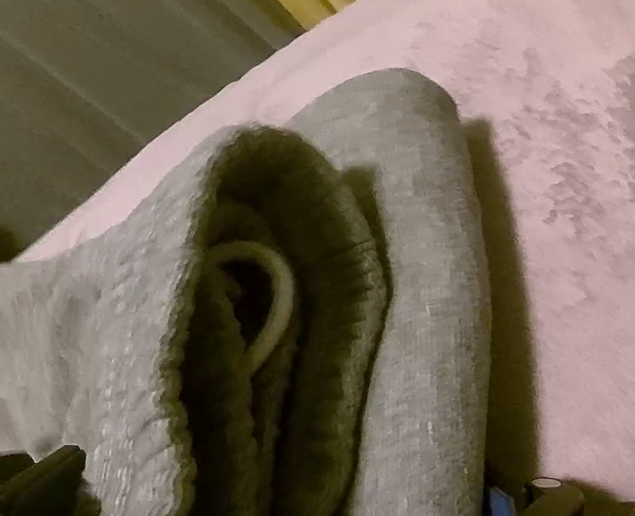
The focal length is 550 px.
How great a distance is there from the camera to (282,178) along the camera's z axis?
137 mm

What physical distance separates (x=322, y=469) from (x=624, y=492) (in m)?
0.073

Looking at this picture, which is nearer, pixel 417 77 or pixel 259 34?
pixel 417 77

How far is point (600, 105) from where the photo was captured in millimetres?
170

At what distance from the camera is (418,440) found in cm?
11.6

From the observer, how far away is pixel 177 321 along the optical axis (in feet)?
0.345

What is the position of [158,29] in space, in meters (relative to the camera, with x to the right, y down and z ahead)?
(-0.353, -0.542, 1.171)

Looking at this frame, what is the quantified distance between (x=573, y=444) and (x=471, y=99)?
15.0cm

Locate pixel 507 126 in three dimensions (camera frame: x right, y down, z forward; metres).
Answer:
(0.072, -0.051, 0.195)

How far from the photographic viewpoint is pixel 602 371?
0.402ft

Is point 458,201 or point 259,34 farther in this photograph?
point 259,34

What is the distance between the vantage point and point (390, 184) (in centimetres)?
16.7

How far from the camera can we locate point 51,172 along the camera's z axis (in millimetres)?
1579

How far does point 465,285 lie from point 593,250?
0.044 meters

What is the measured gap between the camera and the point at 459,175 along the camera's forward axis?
16.2cm

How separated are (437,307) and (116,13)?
4.148 feet

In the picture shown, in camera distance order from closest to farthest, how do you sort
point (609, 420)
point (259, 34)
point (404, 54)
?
1. point (609, 420)
2. point (404, 54)
3. point (259, 34)

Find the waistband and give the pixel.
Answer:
(250,281)
